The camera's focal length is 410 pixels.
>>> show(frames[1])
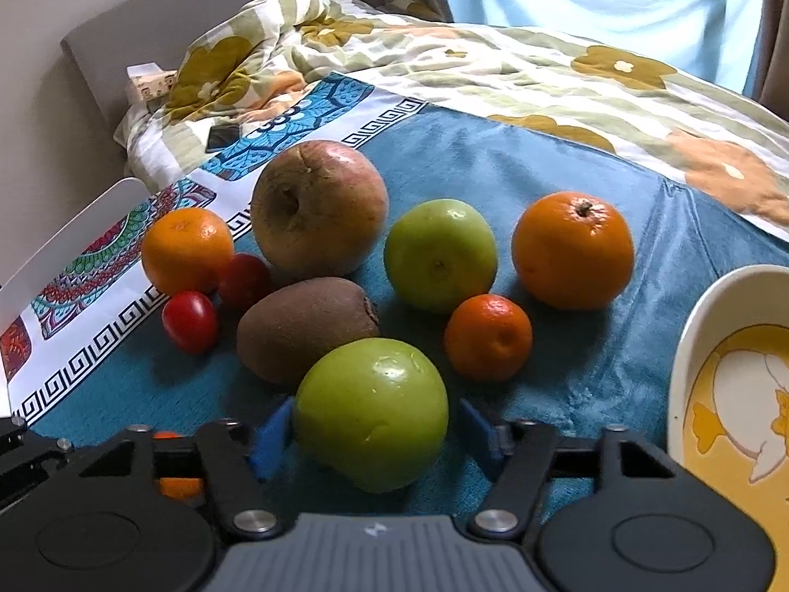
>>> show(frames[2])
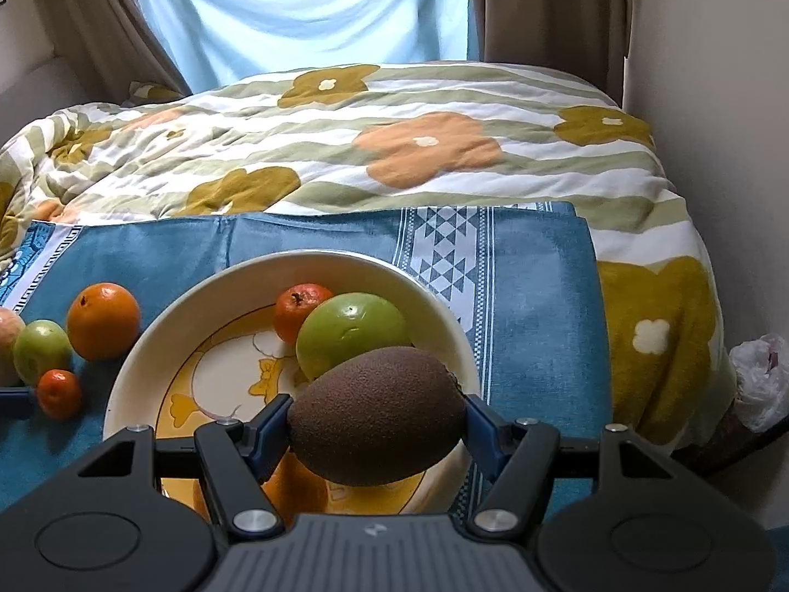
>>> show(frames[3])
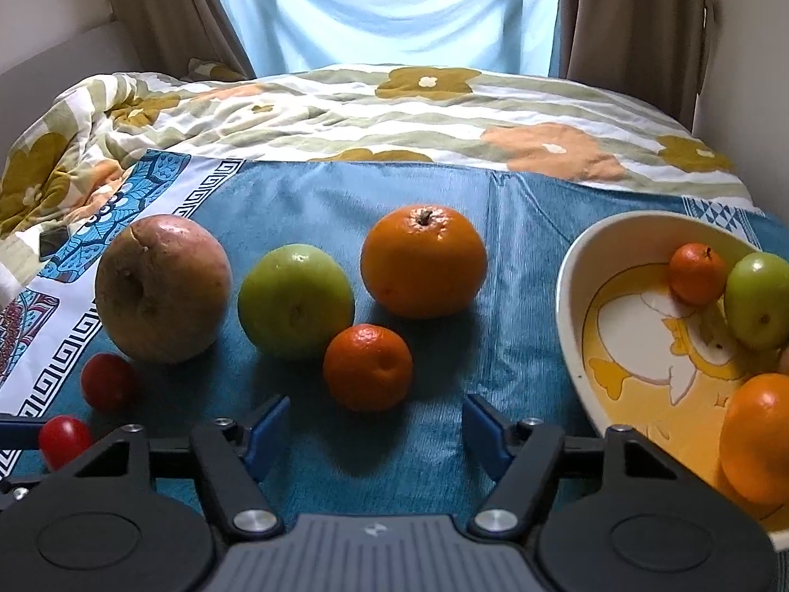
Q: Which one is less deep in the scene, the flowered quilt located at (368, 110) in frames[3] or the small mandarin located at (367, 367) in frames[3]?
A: the small mandarin
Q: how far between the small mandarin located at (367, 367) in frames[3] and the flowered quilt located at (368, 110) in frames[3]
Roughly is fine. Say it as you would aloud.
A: ninety-one centimetres
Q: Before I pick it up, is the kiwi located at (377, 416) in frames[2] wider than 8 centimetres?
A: no
